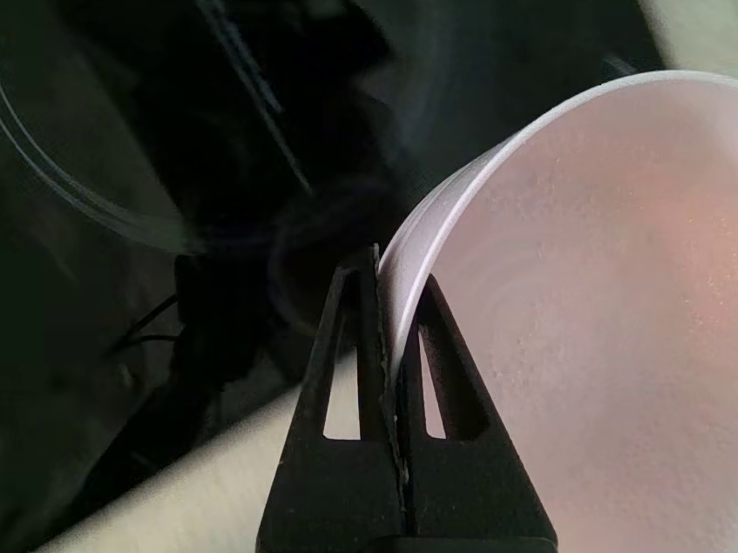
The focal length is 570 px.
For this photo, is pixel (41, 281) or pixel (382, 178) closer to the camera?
pixel (41, 281)
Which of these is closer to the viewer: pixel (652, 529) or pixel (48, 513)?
pixel (652, 529)
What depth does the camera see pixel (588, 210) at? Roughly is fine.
18 centimeters
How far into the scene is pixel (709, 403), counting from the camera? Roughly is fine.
19 centimeters
